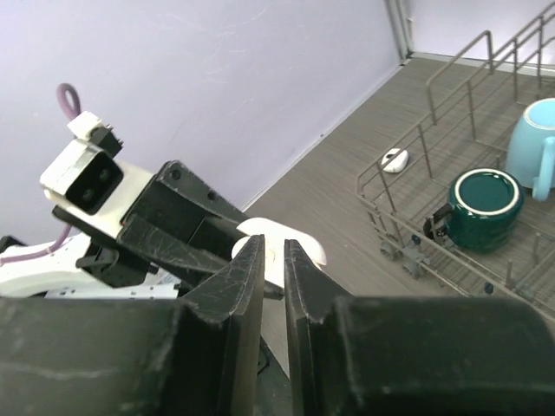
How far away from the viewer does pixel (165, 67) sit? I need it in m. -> 0.64 m
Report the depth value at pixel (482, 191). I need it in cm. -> 42 cm
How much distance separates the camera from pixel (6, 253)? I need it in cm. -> 44 cm
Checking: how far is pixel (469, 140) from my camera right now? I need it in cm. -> 61 cm
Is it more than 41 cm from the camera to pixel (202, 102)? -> Yes
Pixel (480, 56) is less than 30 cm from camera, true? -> No
